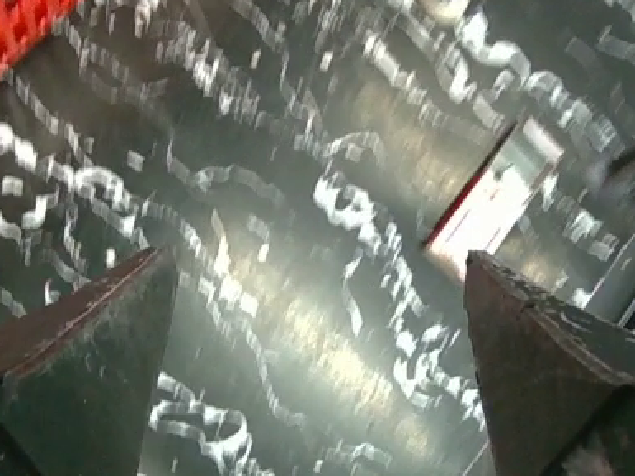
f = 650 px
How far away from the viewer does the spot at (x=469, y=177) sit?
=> The depth is 44.9 centimeters.
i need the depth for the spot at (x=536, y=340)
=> About 10.1 centimeters from the camera.
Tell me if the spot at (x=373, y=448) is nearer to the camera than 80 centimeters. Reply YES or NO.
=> YES
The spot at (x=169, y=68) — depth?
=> 39.3 centimeters from the camera.
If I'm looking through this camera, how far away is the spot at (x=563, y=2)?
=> 49.0 centimeters from the camera.
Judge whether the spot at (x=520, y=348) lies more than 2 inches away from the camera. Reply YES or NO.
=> YES
